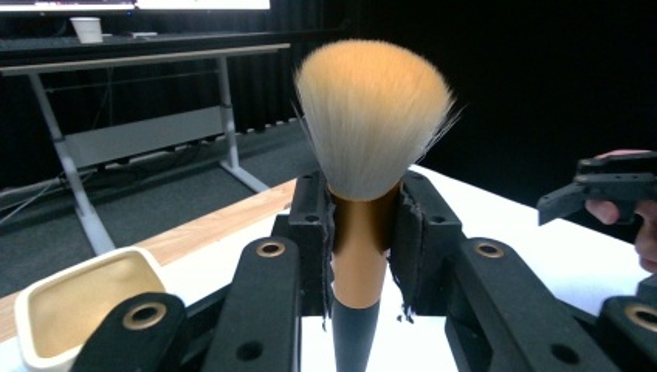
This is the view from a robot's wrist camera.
The Euclidean distance from the spot at x=121, y=50 to the makeup brush near x=364, y=192 measures 1.080 m.
Of the makeup brush near x=364, y=192 and the spot at x=219, y=123, the one in front from the camera's view is the makeup brush near x=364, y=192.
The spot at x=121, y=50 lies at roughly 0.918 m from the camera.
In camera coordinates, the spot at x=121, y=33 has a depth of 1.510 m.
